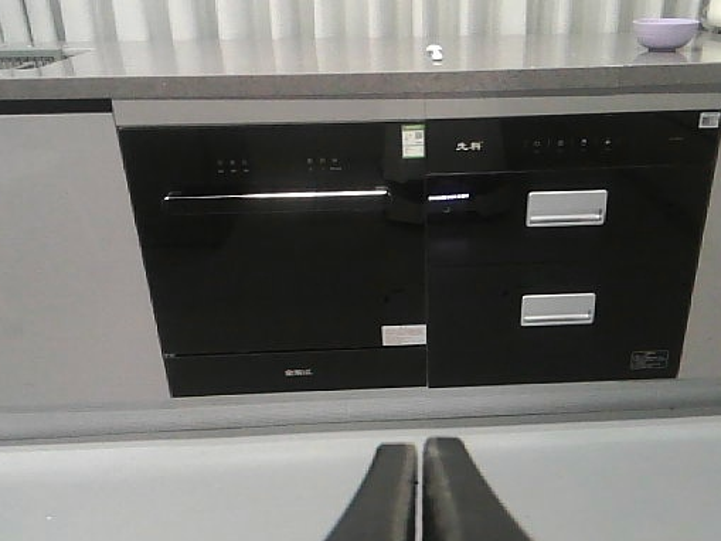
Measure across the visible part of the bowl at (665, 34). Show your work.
True size ≈ 11.6 cm
Edges: (635, 34), (694, 34)
Size in the image = 694 − 635 = 59 px
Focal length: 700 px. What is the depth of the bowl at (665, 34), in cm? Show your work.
Depth = focal length × true size ÷ size in the image = 700 × 11.6 ÷ 59 = 137.6 cm
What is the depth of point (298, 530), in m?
1.37
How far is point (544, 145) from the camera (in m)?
1.38
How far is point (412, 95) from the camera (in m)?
1.32
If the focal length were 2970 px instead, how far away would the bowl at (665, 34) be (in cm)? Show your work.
Depth = focal length × true size ÷ size in the image = 2970 × 11.6 ÷ 59 = 583.9 cm
